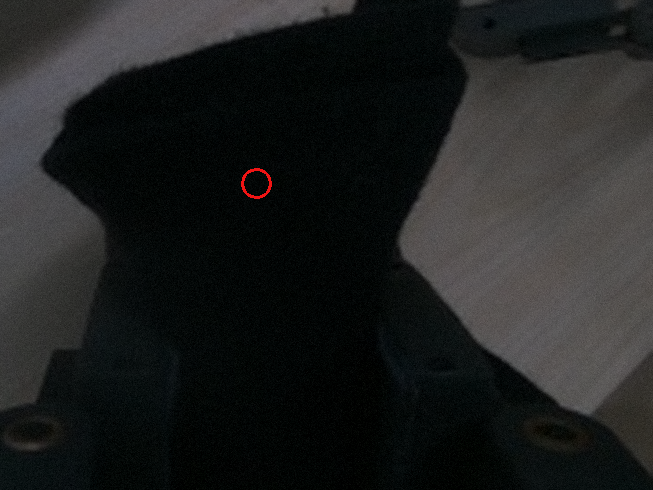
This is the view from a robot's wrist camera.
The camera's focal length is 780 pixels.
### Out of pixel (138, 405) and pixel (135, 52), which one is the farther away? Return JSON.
{"answer": "pixel (135, 52)"}

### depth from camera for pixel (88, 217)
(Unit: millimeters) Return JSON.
{"answer_mm": 174}

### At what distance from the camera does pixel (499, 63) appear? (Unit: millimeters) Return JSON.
{"answer_mm": 238}

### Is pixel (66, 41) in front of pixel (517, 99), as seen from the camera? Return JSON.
{"answer": true}

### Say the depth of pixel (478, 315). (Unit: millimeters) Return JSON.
{"answer_mm": 226}

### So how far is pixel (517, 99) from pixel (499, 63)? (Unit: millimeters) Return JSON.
{"answer_mm": 12}

